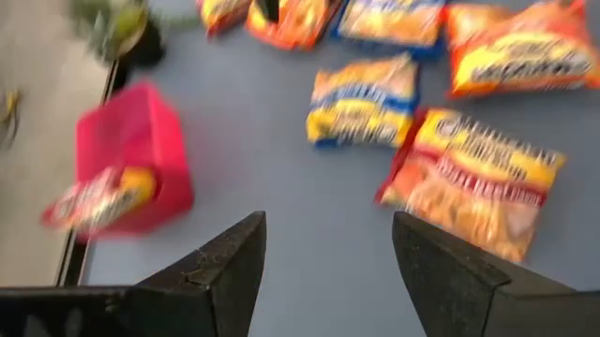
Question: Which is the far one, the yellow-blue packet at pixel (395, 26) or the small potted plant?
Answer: small potted plant

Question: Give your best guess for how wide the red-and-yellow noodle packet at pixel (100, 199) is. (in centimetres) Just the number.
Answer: 5.1

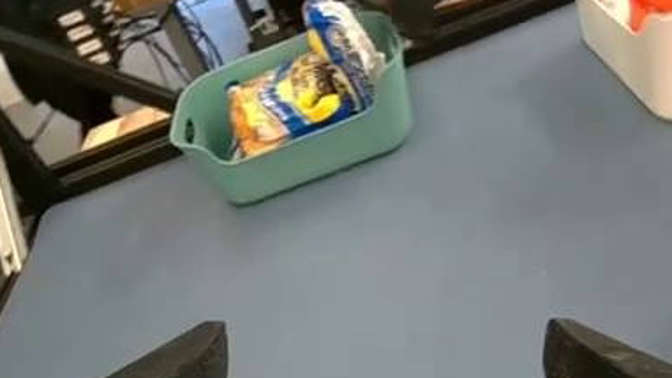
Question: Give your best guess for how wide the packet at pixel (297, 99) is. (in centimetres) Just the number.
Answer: 10.6

